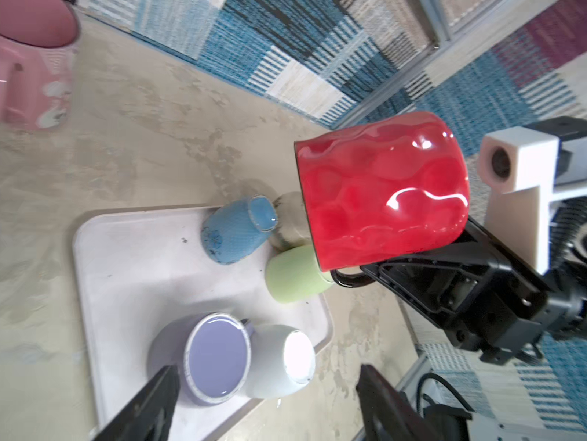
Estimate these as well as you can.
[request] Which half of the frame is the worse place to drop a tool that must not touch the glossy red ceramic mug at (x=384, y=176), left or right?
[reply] right
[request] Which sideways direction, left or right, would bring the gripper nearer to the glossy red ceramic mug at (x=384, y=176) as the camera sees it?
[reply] right
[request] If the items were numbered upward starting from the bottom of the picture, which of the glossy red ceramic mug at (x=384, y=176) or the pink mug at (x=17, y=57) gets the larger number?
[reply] the pink mug
